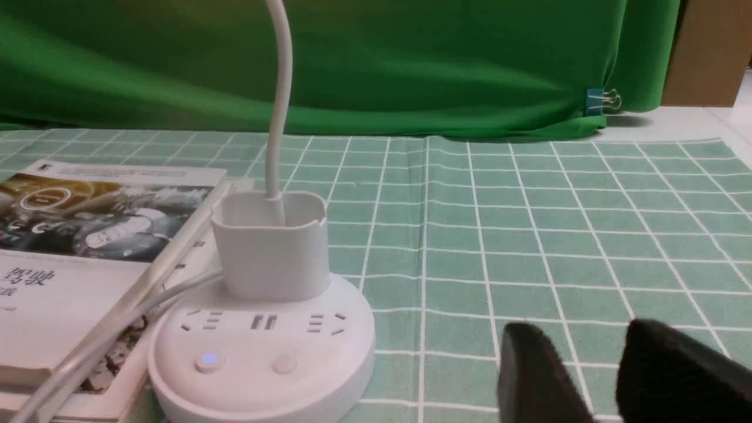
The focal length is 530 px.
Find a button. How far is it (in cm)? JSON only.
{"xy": [210, 360], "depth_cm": 30.1}
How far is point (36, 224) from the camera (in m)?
0.412
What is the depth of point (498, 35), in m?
0.614
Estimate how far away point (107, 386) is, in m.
0.320
